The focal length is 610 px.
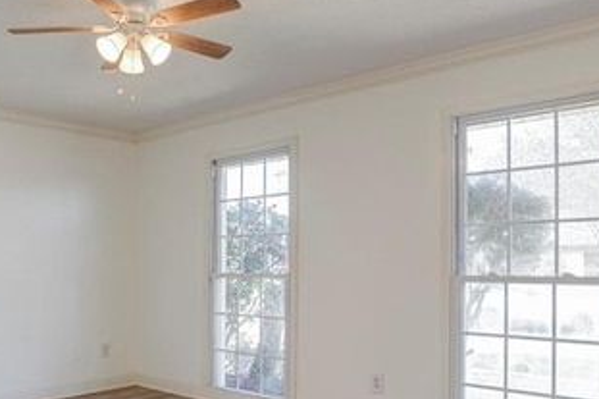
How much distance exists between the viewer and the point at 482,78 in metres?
3.85

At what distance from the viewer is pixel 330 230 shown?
4462mm

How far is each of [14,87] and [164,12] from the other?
226cm

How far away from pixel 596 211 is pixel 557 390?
1005mm

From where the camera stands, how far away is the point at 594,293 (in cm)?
338

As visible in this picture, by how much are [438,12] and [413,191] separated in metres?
1.18

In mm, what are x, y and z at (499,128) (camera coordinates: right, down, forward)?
(1188, -411, 3823)

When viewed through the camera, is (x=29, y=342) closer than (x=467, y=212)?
No

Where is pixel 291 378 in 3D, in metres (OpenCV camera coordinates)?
(-0.06, 1.38, 4.55)

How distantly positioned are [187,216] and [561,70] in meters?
3.21

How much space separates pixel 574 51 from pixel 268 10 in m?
1.69

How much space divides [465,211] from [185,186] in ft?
8.59

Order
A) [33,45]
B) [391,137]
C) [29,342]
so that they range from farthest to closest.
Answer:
1. [29,342]
2. [391,137]
3. [33,45]

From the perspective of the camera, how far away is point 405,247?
404cm

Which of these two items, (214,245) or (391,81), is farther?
(214,245)

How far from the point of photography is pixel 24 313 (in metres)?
4.93

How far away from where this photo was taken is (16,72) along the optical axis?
3995 millimetres

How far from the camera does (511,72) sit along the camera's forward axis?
375 cm

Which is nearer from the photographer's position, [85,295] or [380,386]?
[380,386]

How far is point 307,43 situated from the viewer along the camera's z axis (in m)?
3.65

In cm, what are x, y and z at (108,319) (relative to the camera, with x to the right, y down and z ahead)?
(-181, 114, 556)

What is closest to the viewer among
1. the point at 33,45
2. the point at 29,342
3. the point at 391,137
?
the point at 33,45

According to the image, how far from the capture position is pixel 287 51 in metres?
3.77
